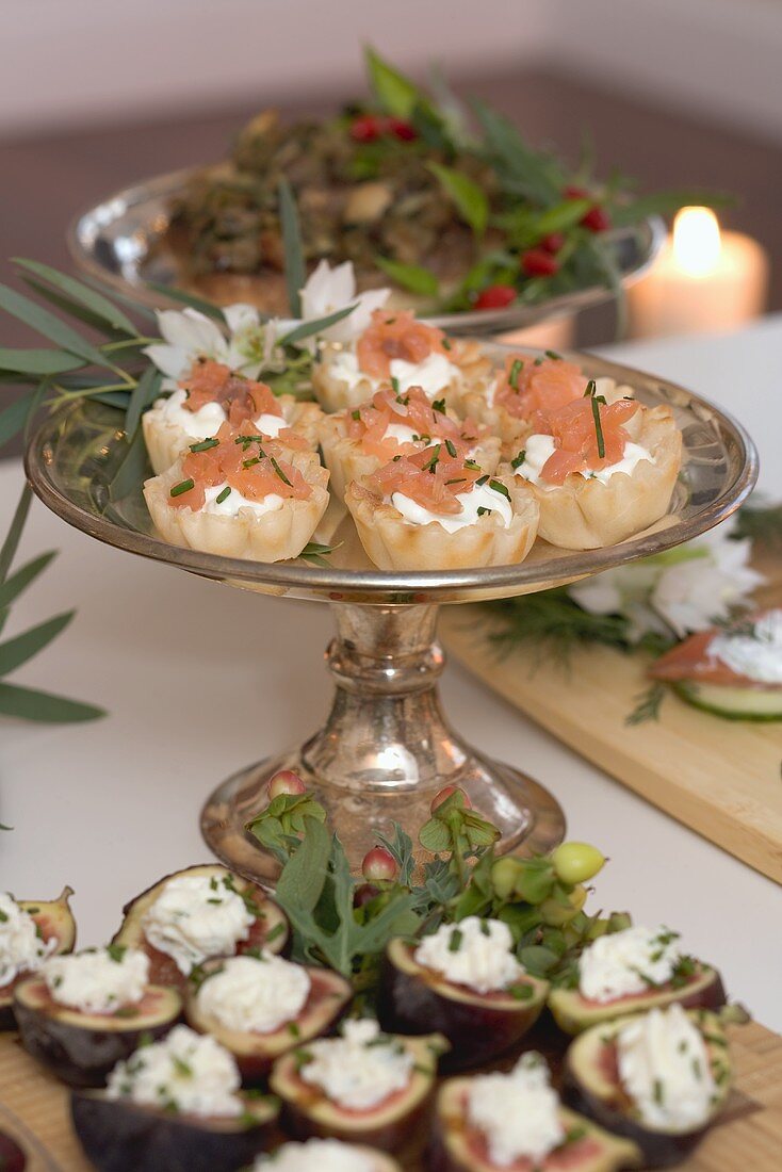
- If you measured the phyllo pastry tartlet at x=441, y=514 with a tape, what would you get along its longest side?
[1] 16 millimeters
[2] 34 millimeters
[3] 50 millimeters
[4] 23 millimeters
- 3
- Teleop here, how wide is the silver cake stand at x=384, y=631 so I can set the jaws?
[1] 338 millimeters
[2] 588 millimeters
[3] 194 millimeters
- 3
- From this vantage point, how far off is the fig half at x=165, y=963?
[1] 596 millimeters
[2] 278 millimeters
- 1
- how long is the thing, the flaky pastry shell at x=443, y=543
[1] 21 millimeters
[2] 45 millimeters
- 2
